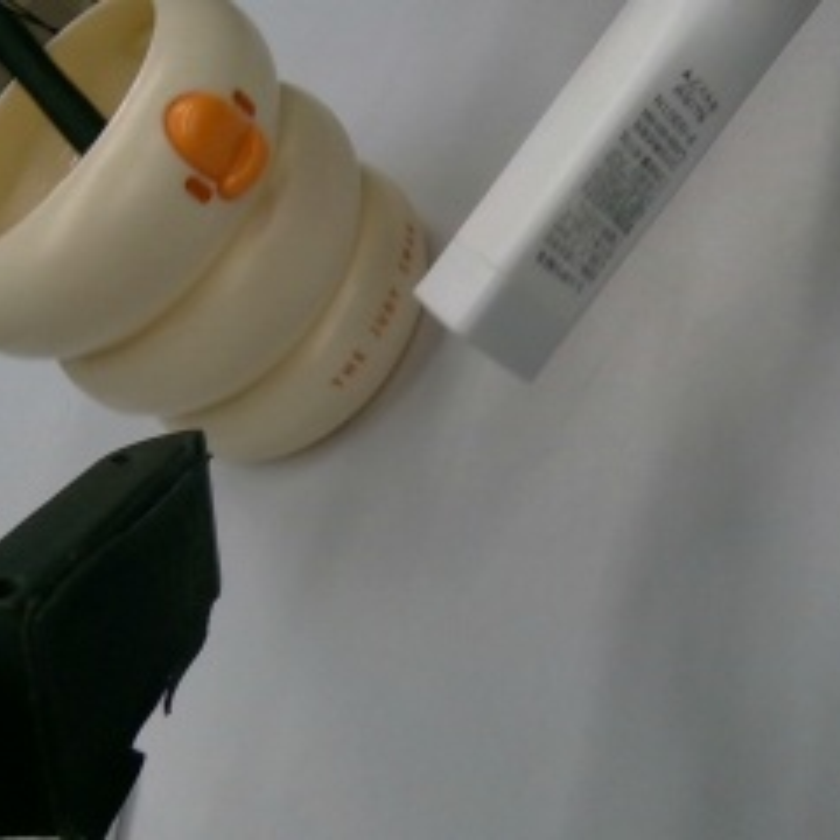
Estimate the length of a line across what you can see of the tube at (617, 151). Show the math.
Actual span: about 2.4 cm
Endpoints: (550, 102), (674, 194)
Span in pixels = sqrt((674 - 550)^2 + (194 - 102)^2) = 154 px
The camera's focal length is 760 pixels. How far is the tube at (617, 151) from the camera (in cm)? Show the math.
Depth = focal length * actual span / span in pixels = 760 * 2.4 / 154 = 11.8 cm
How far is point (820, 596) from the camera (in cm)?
14.3
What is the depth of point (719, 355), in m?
0.17
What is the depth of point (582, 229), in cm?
11.7
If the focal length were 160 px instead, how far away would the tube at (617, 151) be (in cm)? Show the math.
Depth = focal length * actual span / span in pixels = 160 * 2.4 / 154 = 2.5 cm
